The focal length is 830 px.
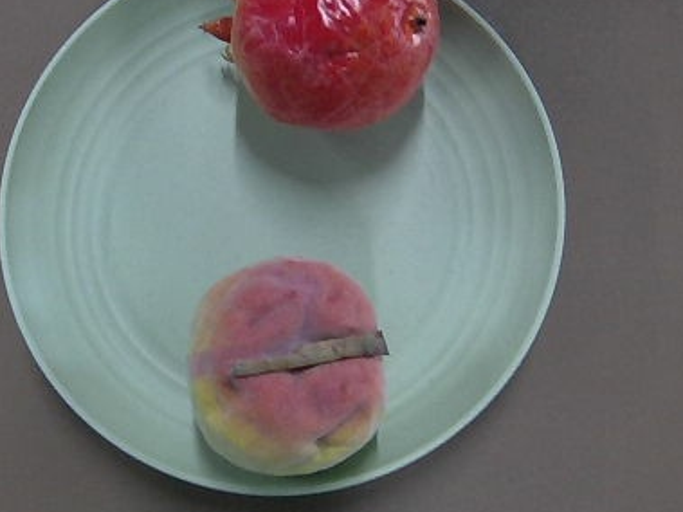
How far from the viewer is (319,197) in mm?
362

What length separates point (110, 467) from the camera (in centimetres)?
35.3

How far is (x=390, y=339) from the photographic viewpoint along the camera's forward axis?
35.4cm

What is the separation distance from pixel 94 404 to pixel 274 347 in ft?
0.310

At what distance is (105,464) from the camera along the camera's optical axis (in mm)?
354

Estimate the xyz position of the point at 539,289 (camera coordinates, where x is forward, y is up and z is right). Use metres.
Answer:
(0.334, -0.013, 0.078)

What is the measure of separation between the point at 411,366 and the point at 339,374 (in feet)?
0.222

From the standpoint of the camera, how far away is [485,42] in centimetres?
34.6

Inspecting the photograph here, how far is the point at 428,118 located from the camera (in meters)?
0.363

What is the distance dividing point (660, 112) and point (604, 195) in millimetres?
43

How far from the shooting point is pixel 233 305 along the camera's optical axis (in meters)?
0.294

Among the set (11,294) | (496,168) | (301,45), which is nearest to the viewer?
(301,45)

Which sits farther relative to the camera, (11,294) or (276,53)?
(11,294)

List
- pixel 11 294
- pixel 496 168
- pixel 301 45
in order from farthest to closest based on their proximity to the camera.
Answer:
pixel 496 168 → pixel 11 294 → pixel 301 45

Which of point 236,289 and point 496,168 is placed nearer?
point 236,289

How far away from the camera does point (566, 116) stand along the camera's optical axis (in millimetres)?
369

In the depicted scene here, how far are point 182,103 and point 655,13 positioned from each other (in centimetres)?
20.9

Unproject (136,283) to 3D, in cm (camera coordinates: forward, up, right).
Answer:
(35.7, -1.2, -9.0)

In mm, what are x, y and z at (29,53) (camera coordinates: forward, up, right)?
(376, 94, -144)

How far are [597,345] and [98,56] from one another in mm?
245

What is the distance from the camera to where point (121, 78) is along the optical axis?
14.18 inches

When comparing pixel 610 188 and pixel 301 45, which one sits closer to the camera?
pixel 301 45

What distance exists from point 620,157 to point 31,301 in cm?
25.7
